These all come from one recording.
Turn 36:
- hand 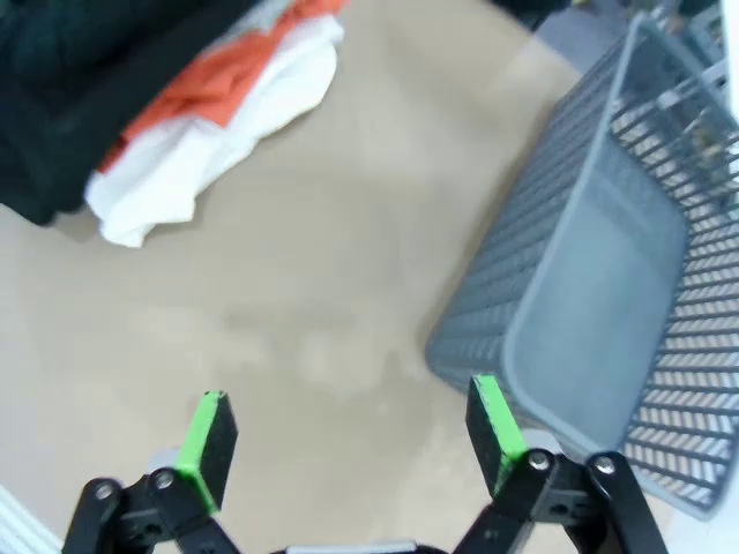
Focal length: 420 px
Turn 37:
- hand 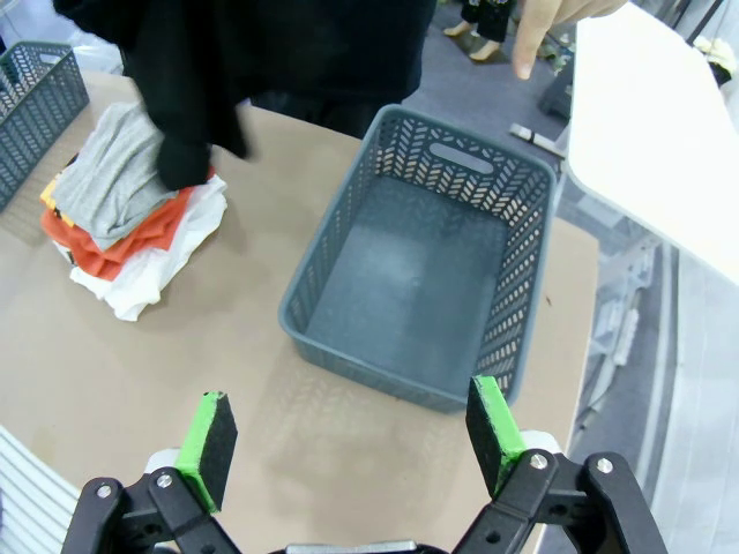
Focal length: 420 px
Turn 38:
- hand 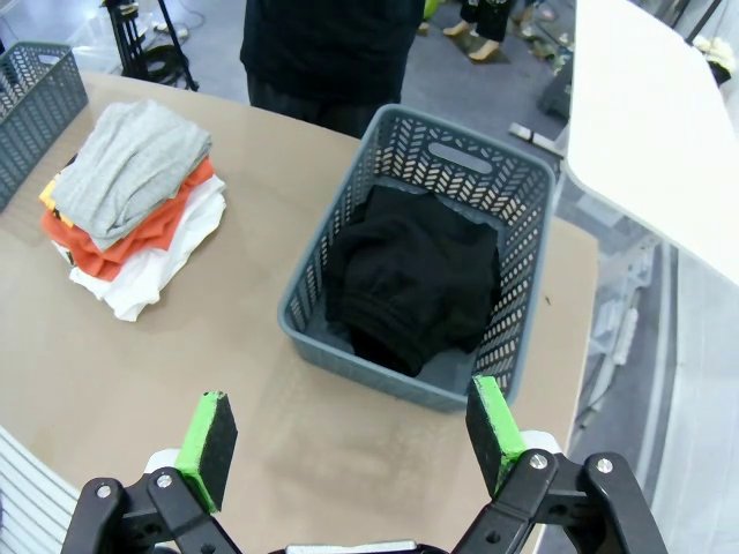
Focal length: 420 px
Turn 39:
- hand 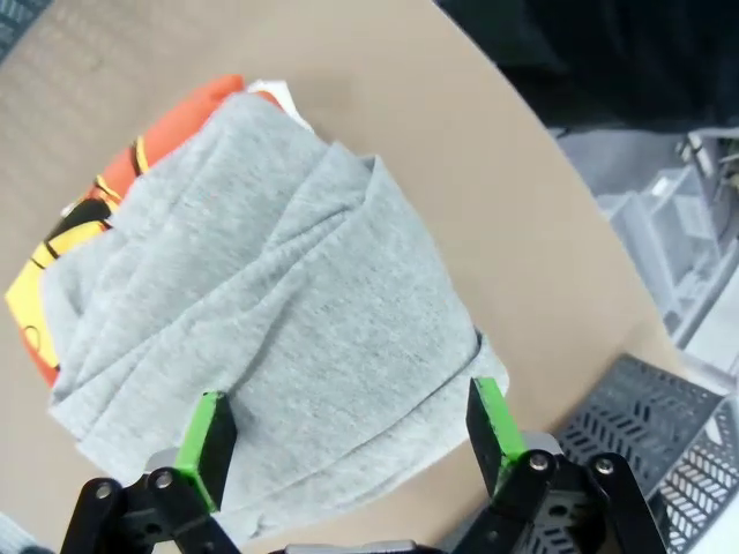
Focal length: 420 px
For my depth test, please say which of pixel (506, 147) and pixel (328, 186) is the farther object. Pixel (506, 147)
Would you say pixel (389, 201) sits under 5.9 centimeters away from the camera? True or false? False
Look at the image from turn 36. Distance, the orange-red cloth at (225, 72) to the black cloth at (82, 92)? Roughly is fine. 8 centimeters
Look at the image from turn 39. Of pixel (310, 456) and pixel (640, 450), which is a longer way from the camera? Pixel (640, 450)
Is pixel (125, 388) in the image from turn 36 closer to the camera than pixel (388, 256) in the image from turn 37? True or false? True
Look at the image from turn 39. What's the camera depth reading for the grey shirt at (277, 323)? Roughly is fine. 13 centimeters
